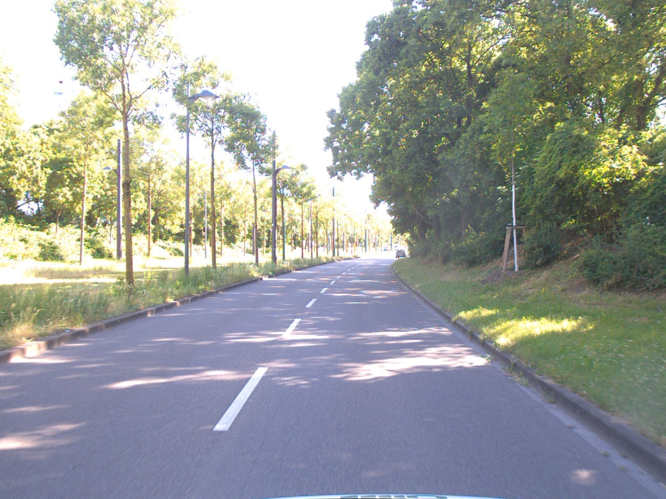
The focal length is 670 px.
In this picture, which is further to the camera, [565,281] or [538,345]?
[565,281]

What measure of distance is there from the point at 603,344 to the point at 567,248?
10946 mm

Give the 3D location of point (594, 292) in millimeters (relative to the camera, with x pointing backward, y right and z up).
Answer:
(-14034, 5531, -880)

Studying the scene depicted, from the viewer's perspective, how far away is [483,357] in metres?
9.59

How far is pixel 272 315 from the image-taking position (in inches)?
607

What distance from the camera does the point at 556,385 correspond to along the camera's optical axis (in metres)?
7.01

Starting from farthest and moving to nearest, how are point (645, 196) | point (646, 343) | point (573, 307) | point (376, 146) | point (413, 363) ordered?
point (376, 146)
point (645, 196)
point (573, 307)
point (413, 363)
point (646, 343)

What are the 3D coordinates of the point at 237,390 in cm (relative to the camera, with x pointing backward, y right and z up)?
(-730, -103, -145)

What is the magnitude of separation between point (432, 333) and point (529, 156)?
28.1 ft

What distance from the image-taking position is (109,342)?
10.8 meters

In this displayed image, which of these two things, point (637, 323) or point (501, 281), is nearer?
point (637, 323)

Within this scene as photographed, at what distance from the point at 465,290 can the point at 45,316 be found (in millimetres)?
11002

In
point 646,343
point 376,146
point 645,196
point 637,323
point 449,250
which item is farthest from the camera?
point 376,146

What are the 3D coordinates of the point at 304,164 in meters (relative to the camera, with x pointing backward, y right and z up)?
(-47.15, -1.95, 5.71)

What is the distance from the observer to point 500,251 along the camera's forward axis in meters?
22.9

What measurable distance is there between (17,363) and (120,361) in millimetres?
1277

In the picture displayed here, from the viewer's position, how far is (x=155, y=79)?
56.5 ft

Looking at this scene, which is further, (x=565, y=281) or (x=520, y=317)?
(x=565, y=281)

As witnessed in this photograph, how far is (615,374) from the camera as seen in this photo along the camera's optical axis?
687 cm

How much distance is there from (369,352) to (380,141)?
23.5 meters

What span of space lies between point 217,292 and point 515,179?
32.6 ft

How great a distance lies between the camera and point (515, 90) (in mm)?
19052

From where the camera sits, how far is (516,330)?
405 inches
